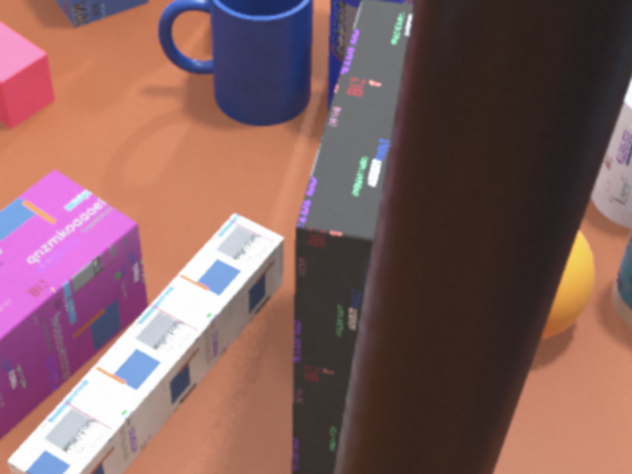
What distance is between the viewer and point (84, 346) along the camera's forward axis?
76.6 cm

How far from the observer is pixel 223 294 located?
757mm

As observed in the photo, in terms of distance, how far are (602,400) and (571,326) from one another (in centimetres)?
5.6

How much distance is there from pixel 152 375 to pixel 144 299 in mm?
87

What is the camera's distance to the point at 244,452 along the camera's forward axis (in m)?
0.740

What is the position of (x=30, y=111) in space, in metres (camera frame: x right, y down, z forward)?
(-0.200, -0.088, 0.911)

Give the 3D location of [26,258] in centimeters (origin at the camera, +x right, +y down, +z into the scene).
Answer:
(-16.2, 1.2, 72.7)

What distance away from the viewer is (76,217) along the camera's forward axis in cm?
74.7

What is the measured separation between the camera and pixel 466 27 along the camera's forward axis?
0.841ft

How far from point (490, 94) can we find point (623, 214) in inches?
24.09

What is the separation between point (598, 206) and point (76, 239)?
1.154ft

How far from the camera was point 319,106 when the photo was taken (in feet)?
3.044

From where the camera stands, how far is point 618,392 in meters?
0.773

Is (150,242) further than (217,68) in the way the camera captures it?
No

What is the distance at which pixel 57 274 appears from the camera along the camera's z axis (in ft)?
2.362
